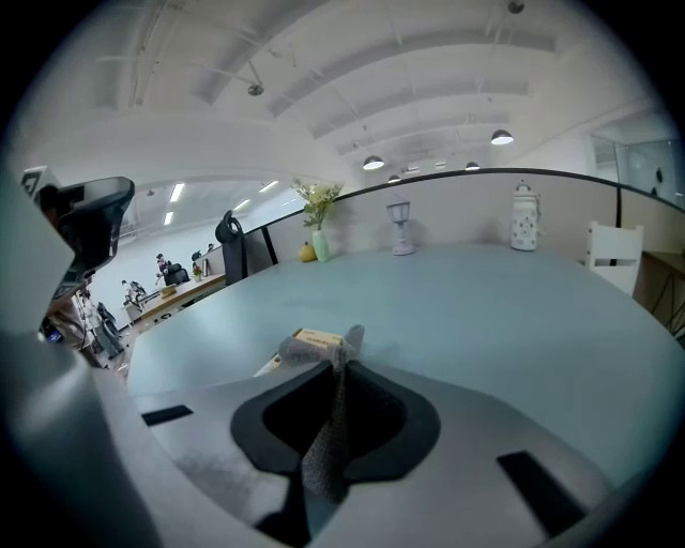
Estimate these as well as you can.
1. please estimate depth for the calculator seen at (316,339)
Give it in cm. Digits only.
17.3
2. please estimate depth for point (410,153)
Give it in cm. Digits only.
439.4
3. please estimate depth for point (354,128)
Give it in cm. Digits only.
333.7
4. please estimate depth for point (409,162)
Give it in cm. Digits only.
457.3
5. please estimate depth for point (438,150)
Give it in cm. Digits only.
397.0
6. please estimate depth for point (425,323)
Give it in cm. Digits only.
18.1
